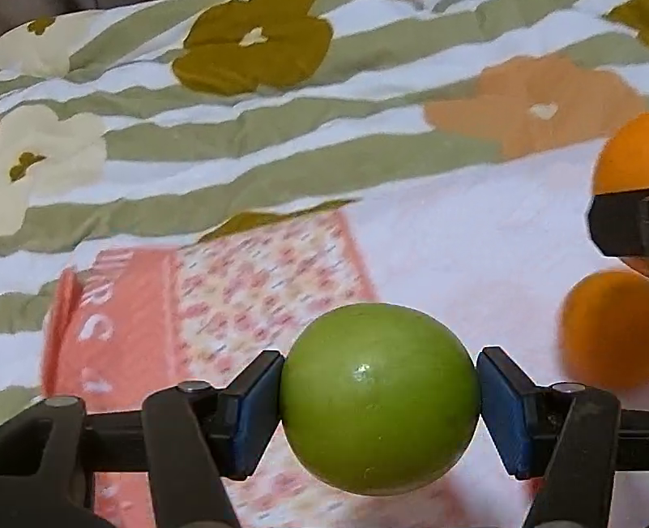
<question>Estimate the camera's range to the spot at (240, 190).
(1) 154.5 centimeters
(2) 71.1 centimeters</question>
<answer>2</answer>
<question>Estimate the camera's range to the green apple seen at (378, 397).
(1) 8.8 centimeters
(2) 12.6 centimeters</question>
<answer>2</answer>
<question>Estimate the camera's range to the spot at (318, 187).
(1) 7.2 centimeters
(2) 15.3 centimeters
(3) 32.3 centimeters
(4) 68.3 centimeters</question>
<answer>4</answer>
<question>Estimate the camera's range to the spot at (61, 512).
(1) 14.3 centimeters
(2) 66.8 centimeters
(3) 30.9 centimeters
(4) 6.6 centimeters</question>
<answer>4</answer>
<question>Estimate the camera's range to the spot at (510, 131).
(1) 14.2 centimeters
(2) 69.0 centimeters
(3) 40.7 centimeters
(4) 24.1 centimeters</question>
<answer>2</answer>
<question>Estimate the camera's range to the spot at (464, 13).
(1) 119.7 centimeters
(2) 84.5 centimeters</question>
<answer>2</answer>
